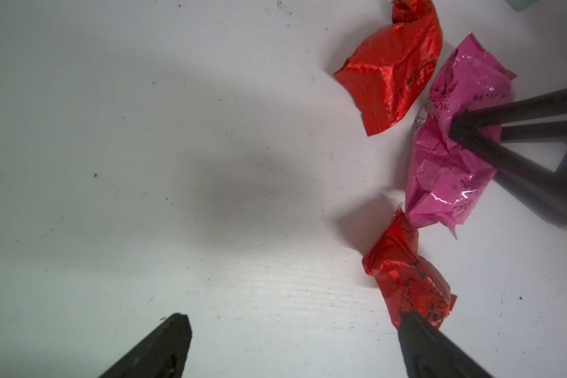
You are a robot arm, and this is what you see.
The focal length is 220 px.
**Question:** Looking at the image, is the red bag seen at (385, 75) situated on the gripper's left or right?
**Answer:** right

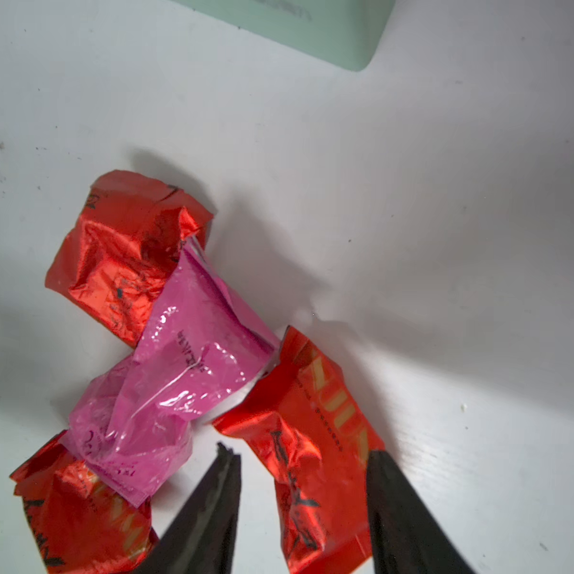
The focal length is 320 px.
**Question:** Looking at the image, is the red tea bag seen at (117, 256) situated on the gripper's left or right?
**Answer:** left

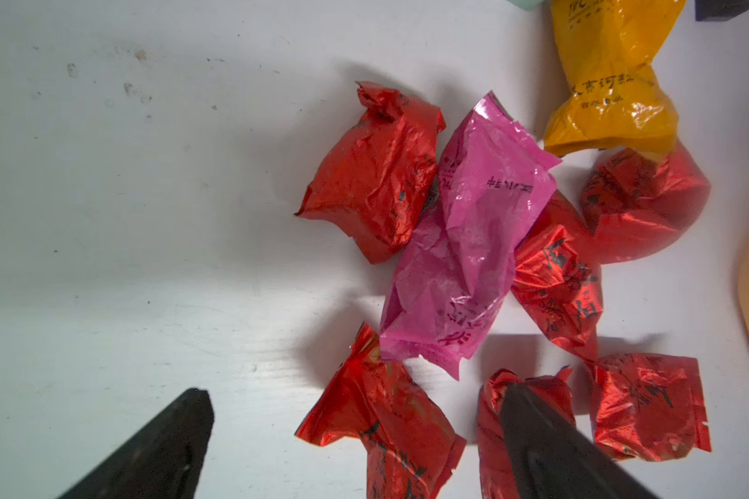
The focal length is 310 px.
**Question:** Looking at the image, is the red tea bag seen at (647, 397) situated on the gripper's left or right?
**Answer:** right

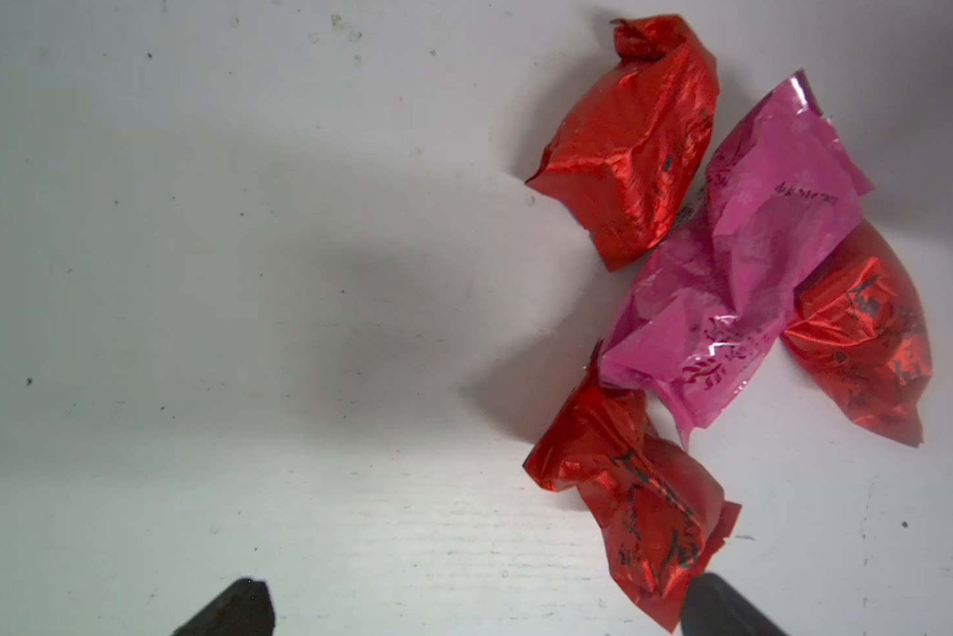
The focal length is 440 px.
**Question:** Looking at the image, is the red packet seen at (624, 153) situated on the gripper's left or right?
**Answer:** right

